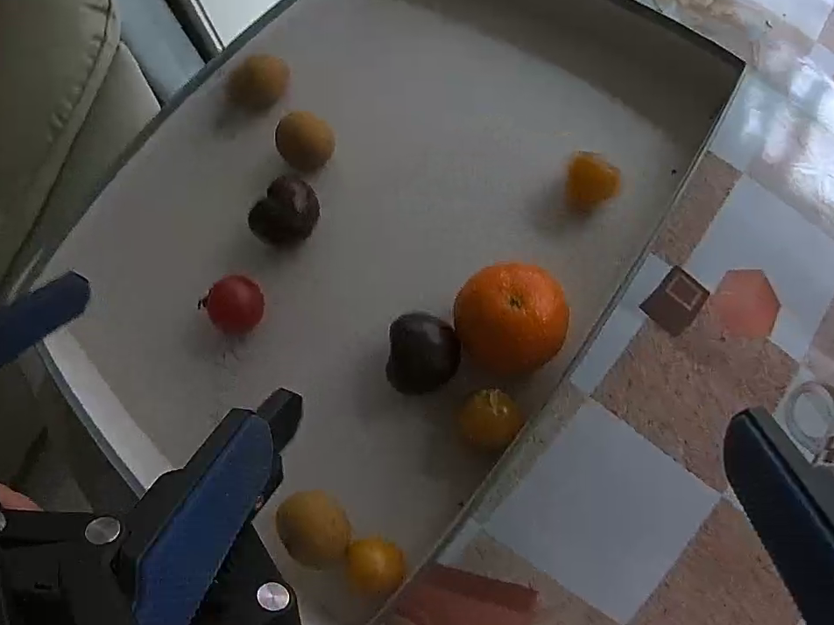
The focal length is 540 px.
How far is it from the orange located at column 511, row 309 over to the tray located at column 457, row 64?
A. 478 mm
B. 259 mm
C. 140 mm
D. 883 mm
C. 140 mm
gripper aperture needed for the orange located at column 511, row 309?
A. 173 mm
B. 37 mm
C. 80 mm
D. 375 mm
B. 37 mm
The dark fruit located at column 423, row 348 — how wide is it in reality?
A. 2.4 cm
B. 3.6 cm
A. 2.4 cm
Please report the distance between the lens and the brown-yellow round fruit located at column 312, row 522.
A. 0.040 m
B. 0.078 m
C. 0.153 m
C. 0.153 m
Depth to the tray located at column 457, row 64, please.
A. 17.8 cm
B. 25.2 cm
B. 25.2 cm
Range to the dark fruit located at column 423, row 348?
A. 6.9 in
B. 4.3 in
A. 6.9 in
